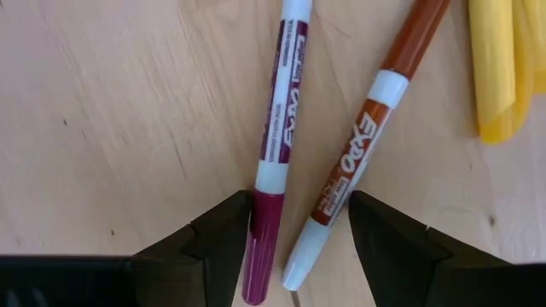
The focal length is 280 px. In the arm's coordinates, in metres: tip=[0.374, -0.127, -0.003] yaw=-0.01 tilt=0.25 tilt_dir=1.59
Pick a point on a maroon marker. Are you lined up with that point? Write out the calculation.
Maroon marker: pixel (271, 162)
Going straight down, the gripper lands at: (300, 203)
Offset right in the image: about -0.011 m
Offset up in the image: about 0.018 m
Image right, in the arm's axes = (cos(yaw), sin(yaw)) = (cos(-0.01), sin(-0.01)) = (1.000, -0.010)
Image up, in the arm's axes = (-sin(yaw), cos(yaw)) = (0.010, 1.000)
Move = offset right * image right + offset up * image up = -0.011 * (1.000, -0.010) + 0.018 * (0.010, 1.000) = (-0.011, 0.018) m
Goal = tip + move = (0.374, -0.127) + (-0.011, 0.018) = (0.363, -0.109) m
Distance to move = sqrt((-0.011)^2 + 0.018^2) = 0.021 m
Lined up (within 0.02 m)? 0.021 >= 0.02, so no
